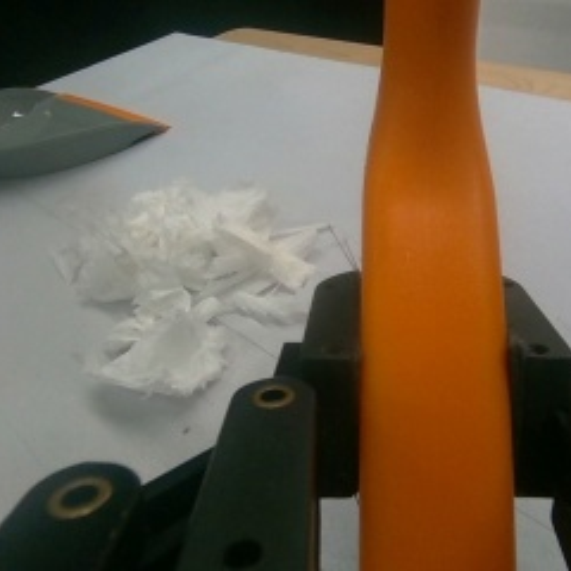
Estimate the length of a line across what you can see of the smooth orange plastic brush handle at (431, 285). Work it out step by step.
Actual size ≈ 2.2 cm
Edge pixels: (362, 285), (500, 285)
Size in pixels = 500 − 362 = 138 px
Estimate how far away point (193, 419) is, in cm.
20.9
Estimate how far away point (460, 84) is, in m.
0.09
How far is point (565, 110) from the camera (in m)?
0.37
